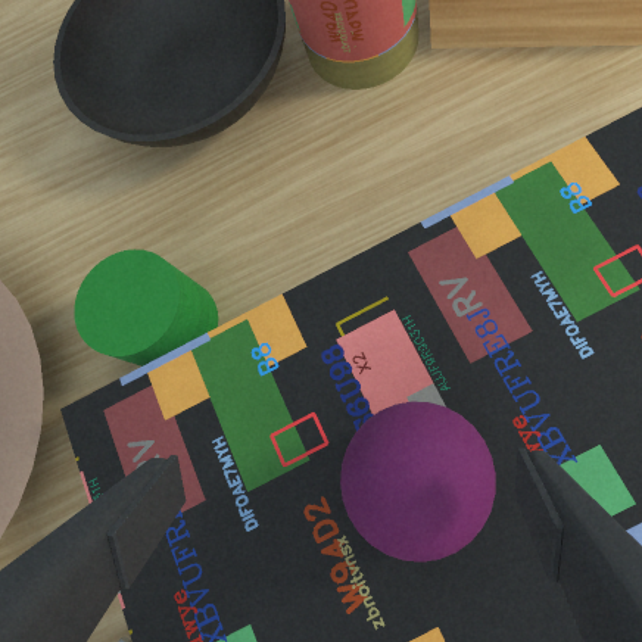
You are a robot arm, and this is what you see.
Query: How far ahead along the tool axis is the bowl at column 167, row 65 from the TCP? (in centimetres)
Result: 16.9cm
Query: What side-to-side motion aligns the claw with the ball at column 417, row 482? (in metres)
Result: right by 0.014m
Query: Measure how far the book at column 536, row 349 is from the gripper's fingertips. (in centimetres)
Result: 7.9cm
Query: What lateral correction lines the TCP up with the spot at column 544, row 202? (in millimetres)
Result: right by 59mm
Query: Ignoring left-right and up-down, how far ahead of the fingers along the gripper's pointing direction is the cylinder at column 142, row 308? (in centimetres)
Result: 8.0cm
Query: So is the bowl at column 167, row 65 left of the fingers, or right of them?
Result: left
